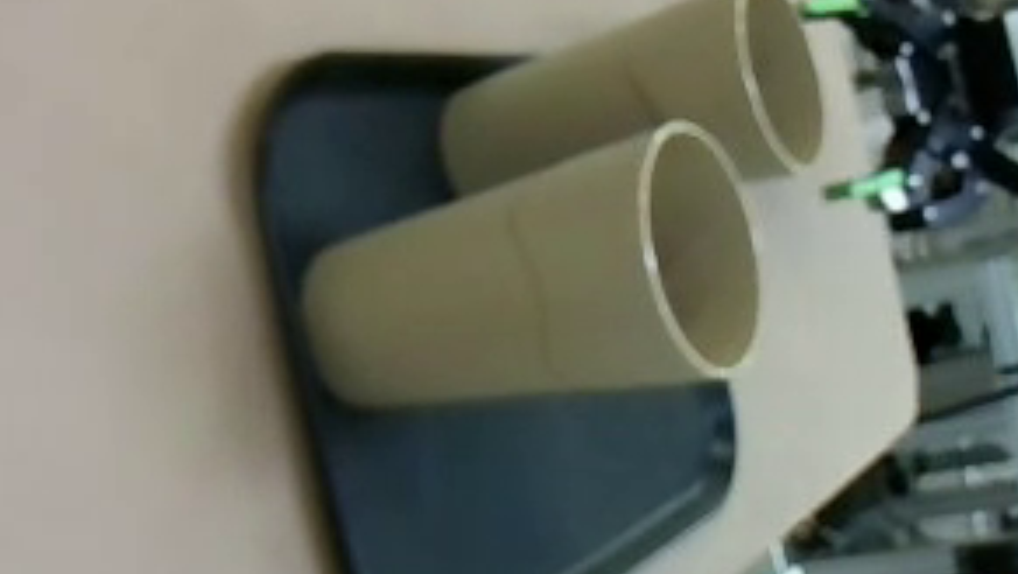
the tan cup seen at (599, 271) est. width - 7 cm
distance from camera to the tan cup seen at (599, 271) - 39 cm
